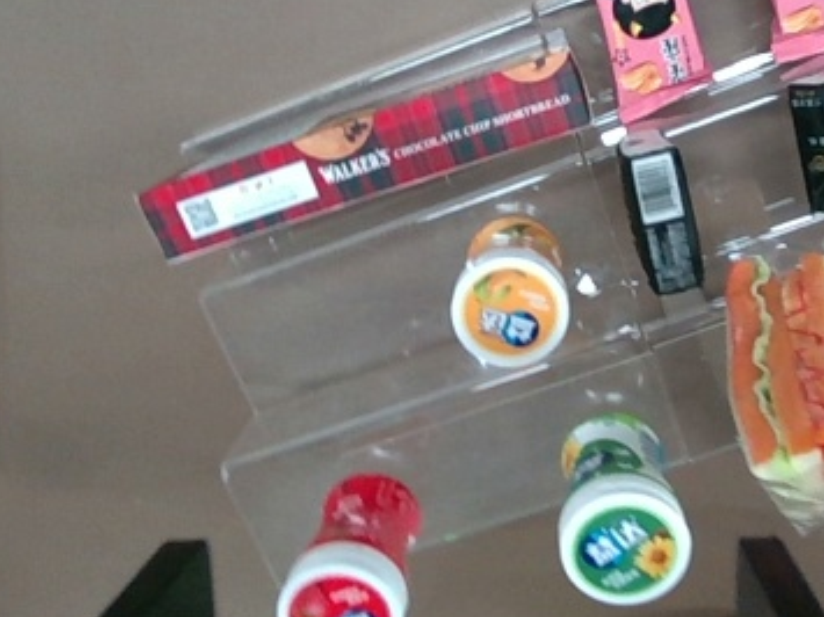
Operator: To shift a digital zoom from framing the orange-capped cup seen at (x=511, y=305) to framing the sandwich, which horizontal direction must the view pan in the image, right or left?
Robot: right
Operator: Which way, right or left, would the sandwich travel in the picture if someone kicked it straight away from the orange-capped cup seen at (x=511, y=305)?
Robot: right
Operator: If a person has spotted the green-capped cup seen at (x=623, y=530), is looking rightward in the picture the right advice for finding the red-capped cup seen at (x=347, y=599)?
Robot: no
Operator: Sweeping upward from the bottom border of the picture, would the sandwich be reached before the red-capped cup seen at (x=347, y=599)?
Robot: no
